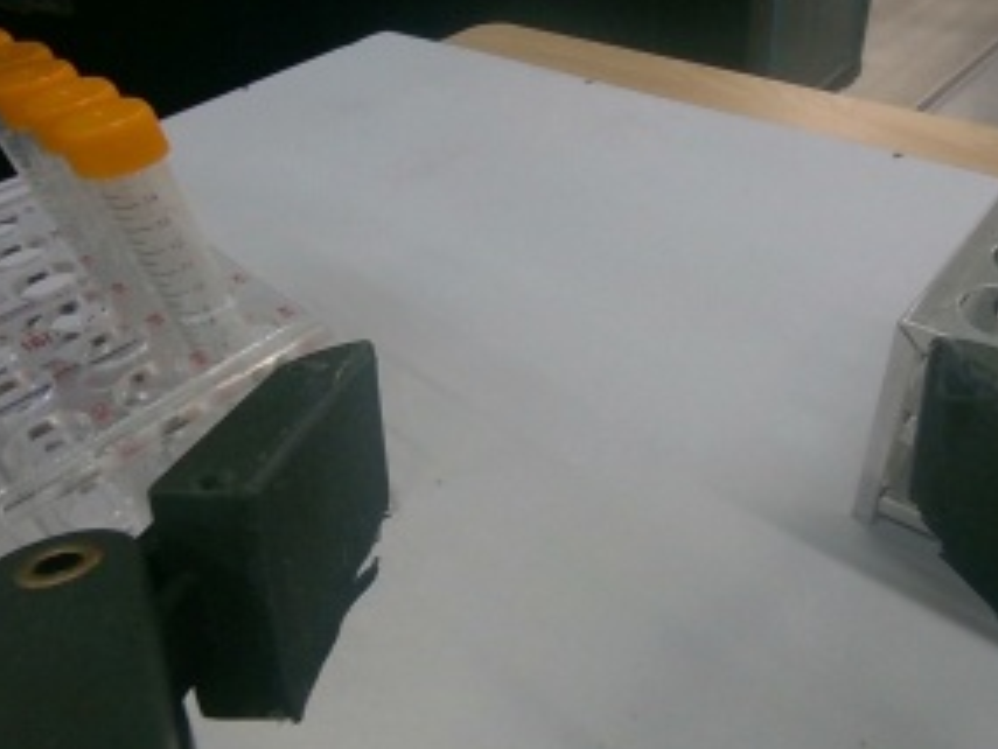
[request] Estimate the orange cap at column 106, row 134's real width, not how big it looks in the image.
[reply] roughly 2.0 cm
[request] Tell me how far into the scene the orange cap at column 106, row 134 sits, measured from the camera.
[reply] roughly 16.8 cm
